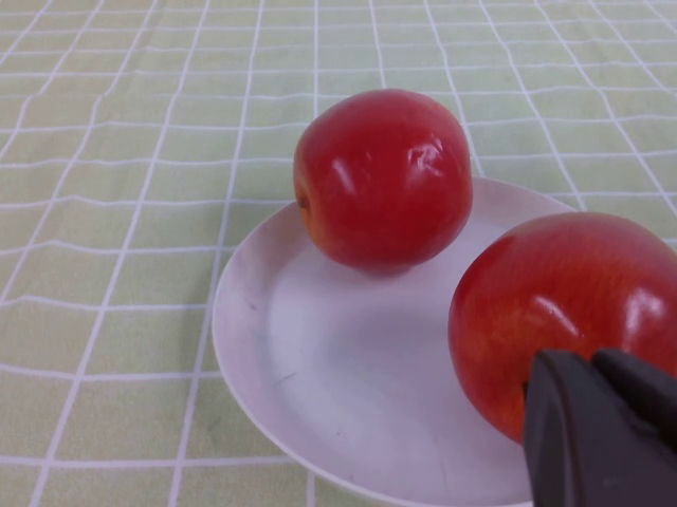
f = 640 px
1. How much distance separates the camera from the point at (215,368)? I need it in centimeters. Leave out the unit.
27.0
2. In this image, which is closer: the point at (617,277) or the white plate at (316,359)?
point at (617,277)
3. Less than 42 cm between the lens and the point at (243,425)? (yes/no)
Yes.
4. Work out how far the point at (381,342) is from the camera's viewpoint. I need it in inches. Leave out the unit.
10.8
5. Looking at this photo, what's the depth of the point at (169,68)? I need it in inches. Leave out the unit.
18.8
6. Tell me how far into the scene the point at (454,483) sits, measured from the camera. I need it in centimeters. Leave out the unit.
22.7
